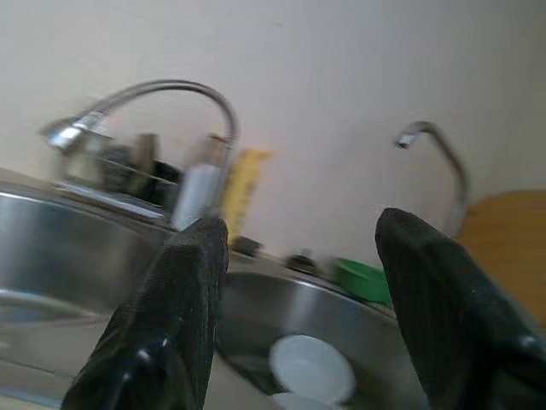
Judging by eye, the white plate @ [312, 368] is 0.59 m from the camera.
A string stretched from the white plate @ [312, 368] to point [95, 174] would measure 0.51 m.
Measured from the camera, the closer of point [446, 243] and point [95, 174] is point [446, 243].
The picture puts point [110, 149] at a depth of 0.60 m.
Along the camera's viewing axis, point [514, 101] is 0.84 m out.
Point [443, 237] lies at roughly 0.08 m from the camera.
